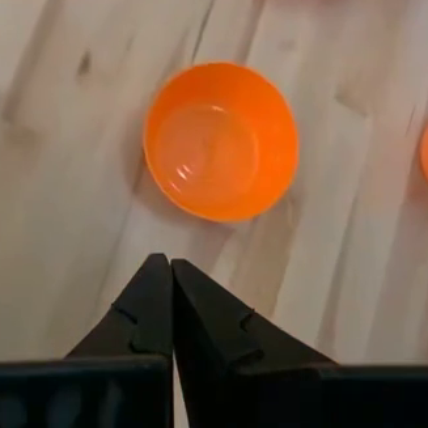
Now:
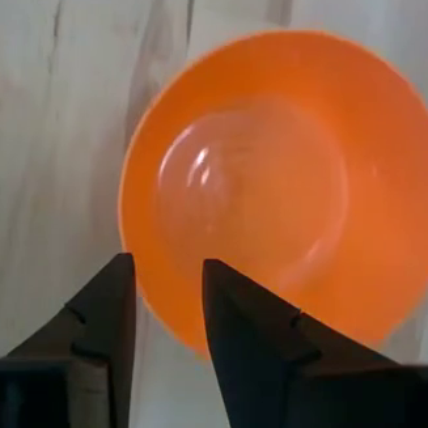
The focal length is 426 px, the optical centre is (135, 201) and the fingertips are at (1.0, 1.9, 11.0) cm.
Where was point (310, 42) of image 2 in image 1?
[245, 74]
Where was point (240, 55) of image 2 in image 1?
[209, 72]
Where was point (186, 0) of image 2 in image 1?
[195, 42]
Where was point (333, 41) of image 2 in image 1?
[257, 77]
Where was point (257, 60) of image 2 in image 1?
[218, 78]
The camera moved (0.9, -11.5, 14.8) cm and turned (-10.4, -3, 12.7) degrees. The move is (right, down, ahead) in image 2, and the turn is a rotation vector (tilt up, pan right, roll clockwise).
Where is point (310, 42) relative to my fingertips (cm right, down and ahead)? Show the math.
Same point in image 1: (245, 74)
Lens distortion: small
Without the rotation = (245, 74) rotated by (10.4, 3, -12.7) degrees = (236, -45)
Shift in y = -45 - 42 = -87 px
Pixels from centre = -45 - 201 = -246 px
Depth = (focal length * move down - pixels from centre * move ahead) / shift = (426 * (-11.5) - (-246) * 14.8) / (-87) = (-4899 - (-3640.8)) / (-87) = -1258.2 / (-87) = 14.5 cm
Right of the camera = (x - centre x) * depth / focal length = (310 - 135) * 14.5 / 426 = 6.0 cm
Down from the camera = (y - centre y) * depth / focal length = (42 - 201) * 14.5 / 426 = -5.4 cm
Offset = (right, down, depth) - fingertips = (6.0, -5.4, 14.5) - (1.0, 1.9, 11.0) = (5.0, -7.3, 3.5) cm
If I closed now, would that point be between the fingertips? no
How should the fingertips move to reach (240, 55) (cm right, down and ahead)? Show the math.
Same point in image 1: (209, 72)
Lens distortion: small
Without the rotation = (209, 72) rotated by (10.4, 3, -12.7) degrees = (197, -37)
Shift in y = -37 - 55 = -92 px
Pixels from centre = -37 - 201 = -238 px
Depth = (focal length * move down - pixels from centre * move ahead) / shift = (426 * (-11.5) - (-238) * 14.8) / (-92) = (-4899 - (-3522.4)) / (-92) = -1376.6 / (-92) = 15.0 cm
Right of the camera = (x - centre x) * depth / focal length = (240 - 135) * 15.0 / 426 = 3.7 cm
Down from the camera = (y - centre y) * depth / focal length = (55 - 201) * 15.0 / 426 = -5.1 cm
Offset = (right, down, depth) - fingertips = (3.7, -5.1, 15.0) - (1.0, 1.9, 11.0) = (2.7, -7.0, 4.0) cm
If I closed now, would that point be between the fingertips? no
